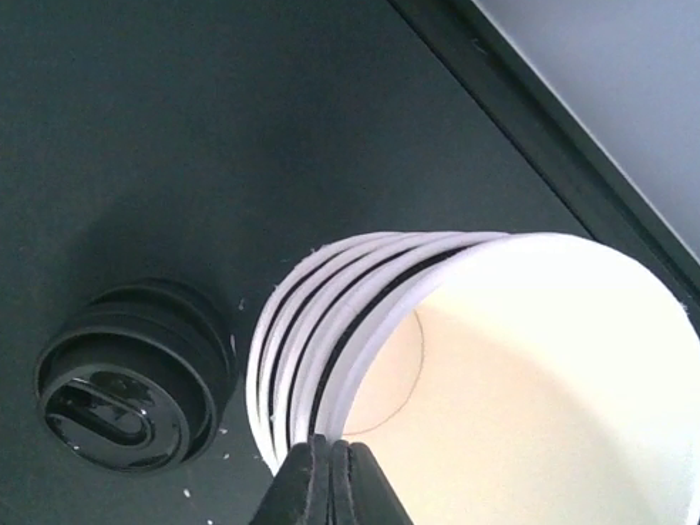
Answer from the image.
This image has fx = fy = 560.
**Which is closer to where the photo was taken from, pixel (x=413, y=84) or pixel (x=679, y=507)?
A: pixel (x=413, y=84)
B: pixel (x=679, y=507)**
B: pixel (x=679, y=507)

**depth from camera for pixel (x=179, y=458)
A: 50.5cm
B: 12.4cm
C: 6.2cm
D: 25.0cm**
D: 25.0cm

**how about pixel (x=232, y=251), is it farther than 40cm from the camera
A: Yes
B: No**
B: No

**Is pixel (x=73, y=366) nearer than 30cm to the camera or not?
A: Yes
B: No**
A: Yes

